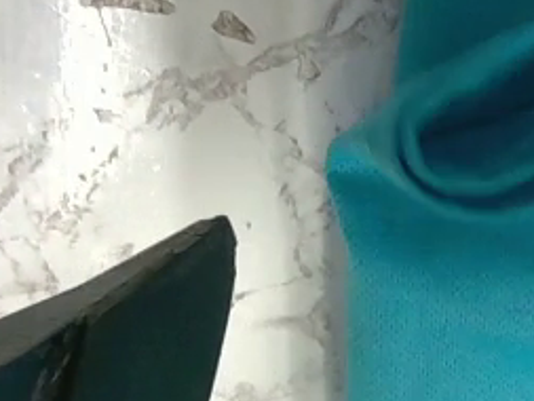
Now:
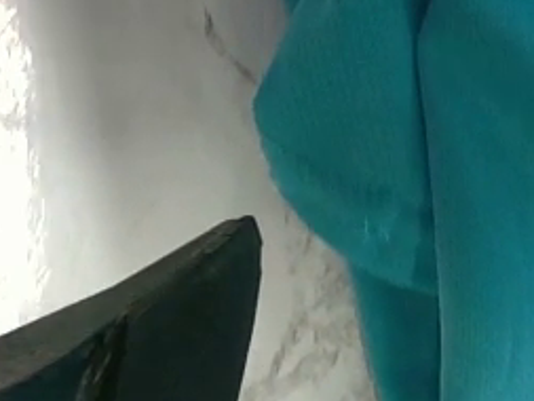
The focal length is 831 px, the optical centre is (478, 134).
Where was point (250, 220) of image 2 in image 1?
on the gripper
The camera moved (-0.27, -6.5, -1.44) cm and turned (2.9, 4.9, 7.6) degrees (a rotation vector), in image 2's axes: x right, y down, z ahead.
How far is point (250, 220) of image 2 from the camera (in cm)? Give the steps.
Same point in image 1: it moves with the camera, so can't triangulate
Depth ≈ 14.1 cm
